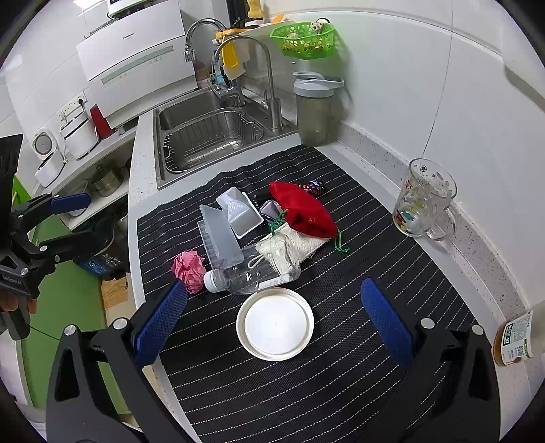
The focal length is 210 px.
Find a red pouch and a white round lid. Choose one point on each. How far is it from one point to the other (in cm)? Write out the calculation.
Red pouch: pixel (303, 210), depth ≈ 28.9 cm
White round lid: pixel (275, 324), depth ≈ 24.1 cm
Gap across the image ≈ 15.0 cm
Depth gap = 28.9 - 24.1 = 4.8 cm
Distance = sqrt(gap across the image^2 + depth gap^2) = sqrt(15.0^2 + 4.8^2) = 15.7 cm
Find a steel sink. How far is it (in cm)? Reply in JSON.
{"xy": [208, 135], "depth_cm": 73.2}
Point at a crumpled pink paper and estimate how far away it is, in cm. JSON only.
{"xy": [188, 266], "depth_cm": 27.8}
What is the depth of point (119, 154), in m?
1.171
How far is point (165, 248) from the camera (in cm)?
34.0
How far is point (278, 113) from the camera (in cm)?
50.8
